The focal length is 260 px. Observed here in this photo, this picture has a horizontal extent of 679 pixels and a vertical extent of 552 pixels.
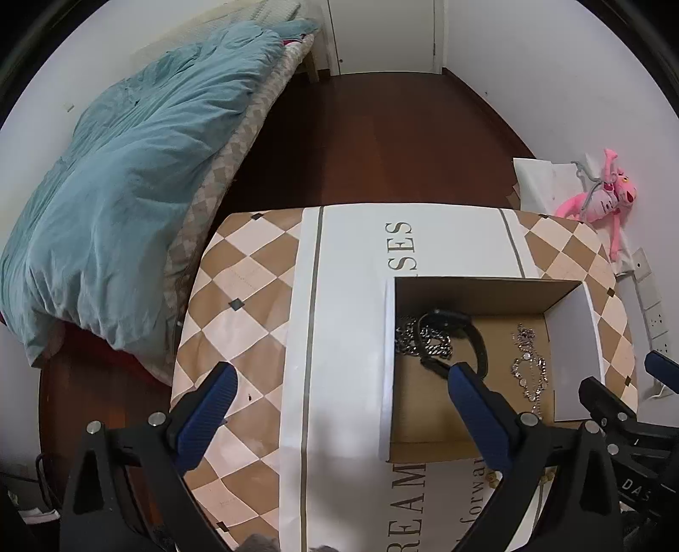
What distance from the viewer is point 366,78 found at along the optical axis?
1526 mm

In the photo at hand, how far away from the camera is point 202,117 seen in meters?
0.334

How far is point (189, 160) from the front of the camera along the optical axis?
0.318 metres

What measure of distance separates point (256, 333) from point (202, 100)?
44.8 cm

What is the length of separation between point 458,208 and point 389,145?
0.952 metres

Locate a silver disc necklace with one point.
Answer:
(528, 370)

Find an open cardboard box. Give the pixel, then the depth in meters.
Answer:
[388, 365], 0.149 meters

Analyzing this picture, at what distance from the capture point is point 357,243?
278 millimetres

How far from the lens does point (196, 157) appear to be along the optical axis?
331 mm

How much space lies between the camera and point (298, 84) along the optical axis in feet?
5.222

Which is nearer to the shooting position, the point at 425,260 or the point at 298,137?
the point at 425,260

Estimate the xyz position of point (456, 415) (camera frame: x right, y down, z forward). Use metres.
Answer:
(0.099, 0.109, 0.188)

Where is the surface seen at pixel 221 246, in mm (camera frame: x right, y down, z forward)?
(-150, -53, 303)

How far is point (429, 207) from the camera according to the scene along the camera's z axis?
290mm

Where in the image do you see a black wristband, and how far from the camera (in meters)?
(475, 336), 0.200 meters

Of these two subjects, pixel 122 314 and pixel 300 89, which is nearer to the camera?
pixel 122 314

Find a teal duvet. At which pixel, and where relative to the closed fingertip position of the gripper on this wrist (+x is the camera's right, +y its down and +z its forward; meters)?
(127,191), offset (-0.254, -0.151, 0.087)

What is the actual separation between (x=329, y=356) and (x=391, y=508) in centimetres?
15.2

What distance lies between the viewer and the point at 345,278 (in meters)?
0.261

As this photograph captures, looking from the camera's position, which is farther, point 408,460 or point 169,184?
point 169,184

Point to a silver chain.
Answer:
[429,344]

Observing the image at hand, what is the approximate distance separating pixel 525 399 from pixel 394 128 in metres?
1.313
